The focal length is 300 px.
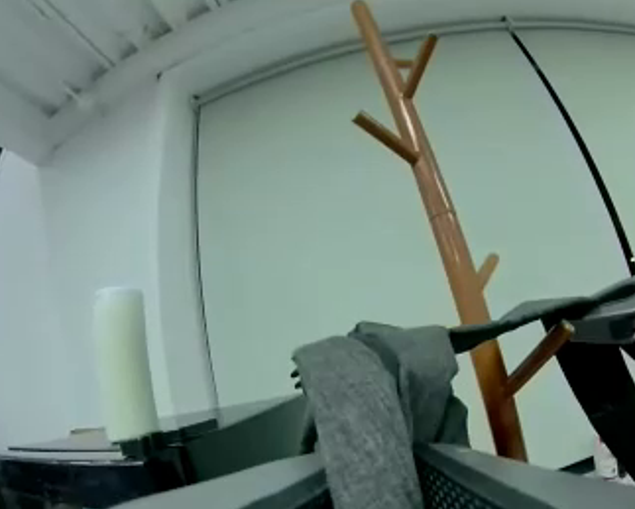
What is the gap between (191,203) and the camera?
1370 mm

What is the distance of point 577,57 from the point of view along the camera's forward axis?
1.070 meters

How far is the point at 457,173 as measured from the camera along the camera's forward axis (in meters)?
1.061

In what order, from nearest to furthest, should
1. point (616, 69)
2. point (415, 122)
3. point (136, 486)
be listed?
point (136, 486) → point (415, 122) → point (616, 69)

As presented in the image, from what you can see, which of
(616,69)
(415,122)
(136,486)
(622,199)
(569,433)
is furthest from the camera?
(616,69)

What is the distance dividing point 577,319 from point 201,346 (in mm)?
1207

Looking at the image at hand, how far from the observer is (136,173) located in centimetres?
129.6

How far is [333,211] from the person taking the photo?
3.808 feet

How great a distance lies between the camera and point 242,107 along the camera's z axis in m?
1.484

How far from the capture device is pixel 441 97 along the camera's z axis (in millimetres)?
1185

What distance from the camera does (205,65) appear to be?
1.458 metres

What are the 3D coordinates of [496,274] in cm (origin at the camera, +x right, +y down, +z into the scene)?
(61.9, 5.5, 91.3)

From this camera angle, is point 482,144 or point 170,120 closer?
point 482,144

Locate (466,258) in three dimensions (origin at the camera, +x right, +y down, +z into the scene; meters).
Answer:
(0.156, 0.001, 0.287)

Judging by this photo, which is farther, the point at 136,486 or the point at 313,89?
the point at 313,89

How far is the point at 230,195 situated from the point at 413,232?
31.44 inches

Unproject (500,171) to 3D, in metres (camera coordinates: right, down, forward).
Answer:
(0.690, -0.347, 1.013)

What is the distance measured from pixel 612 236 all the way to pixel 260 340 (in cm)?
143.5

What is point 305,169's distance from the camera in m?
1.254

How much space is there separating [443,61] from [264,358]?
154.2 cm

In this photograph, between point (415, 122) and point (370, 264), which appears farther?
point (370, 264)

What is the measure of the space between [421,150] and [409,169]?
84.1 cm

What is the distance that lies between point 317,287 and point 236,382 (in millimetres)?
482
